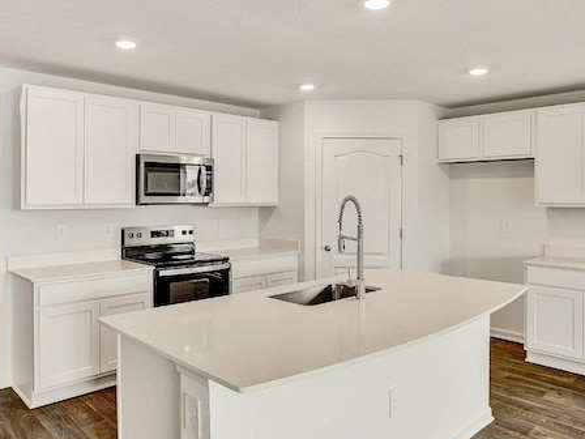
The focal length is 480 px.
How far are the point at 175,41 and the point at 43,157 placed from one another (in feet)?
4.19

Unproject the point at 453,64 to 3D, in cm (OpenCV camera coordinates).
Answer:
(115, -111, 353)

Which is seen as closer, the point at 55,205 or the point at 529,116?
the point at 55,205

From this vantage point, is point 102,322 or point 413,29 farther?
point 413,29

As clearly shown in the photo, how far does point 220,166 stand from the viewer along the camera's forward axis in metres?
4.39

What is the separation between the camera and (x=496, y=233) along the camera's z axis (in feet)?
16.0

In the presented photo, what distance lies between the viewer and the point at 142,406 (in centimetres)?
200

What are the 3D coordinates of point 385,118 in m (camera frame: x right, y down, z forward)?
(0.89, -0.97, 4.68)

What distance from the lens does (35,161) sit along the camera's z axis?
3.23 meters

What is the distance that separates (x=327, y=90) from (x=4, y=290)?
3064 mm

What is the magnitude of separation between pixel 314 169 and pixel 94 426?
293cm

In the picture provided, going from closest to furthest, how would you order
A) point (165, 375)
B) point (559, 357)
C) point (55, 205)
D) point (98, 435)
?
point (165, 375), point (98, 435), point (55, 205), point (559, 357)

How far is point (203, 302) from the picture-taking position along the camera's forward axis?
237cm

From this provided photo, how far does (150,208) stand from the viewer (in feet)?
13.8

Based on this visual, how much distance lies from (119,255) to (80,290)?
0.83 metres

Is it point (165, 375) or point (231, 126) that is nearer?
point (165, 375)

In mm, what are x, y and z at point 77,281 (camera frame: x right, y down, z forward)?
(-1470, 424, 3178)

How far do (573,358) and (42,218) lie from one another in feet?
14.1

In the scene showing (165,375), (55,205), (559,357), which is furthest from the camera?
(559,357)

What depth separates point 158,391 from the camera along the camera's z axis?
1949 mm

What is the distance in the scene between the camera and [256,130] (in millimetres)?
4715

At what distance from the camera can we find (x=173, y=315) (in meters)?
2.10

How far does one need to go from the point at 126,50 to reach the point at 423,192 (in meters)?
3.04
